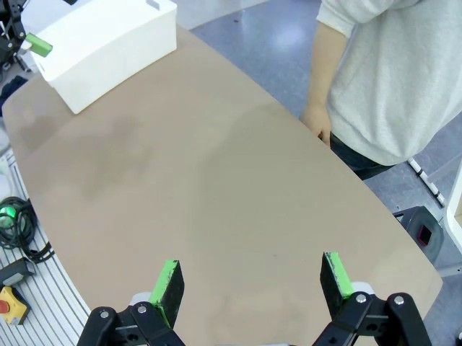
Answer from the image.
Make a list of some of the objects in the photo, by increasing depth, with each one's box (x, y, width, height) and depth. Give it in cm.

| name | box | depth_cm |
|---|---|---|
| white plastic container | [33, 0, 144, 114] | 45.8 |
| coiled black cable | [0, 197, 54, 67] | 53.6 |

